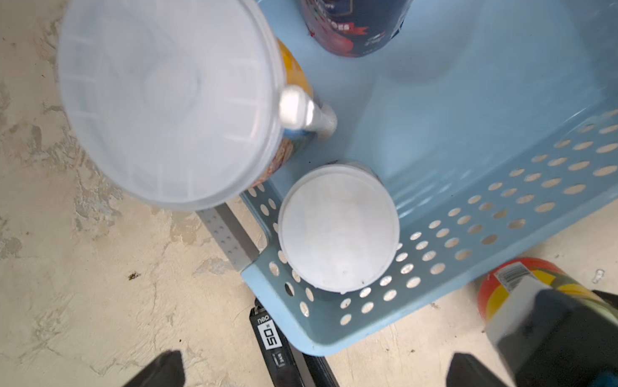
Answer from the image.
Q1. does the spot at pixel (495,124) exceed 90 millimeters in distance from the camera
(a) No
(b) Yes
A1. (b) Yes

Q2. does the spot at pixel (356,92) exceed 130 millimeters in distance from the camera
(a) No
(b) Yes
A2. (b) Yes

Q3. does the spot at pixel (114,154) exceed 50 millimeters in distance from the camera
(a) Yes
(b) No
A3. (a) Yes

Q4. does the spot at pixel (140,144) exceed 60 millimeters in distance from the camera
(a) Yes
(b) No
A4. (a) Yes

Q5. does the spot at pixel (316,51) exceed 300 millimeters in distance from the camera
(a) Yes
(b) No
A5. (b) No

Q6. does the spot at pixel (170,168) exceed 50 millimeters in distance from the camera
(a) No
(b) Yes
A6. (b) Yes

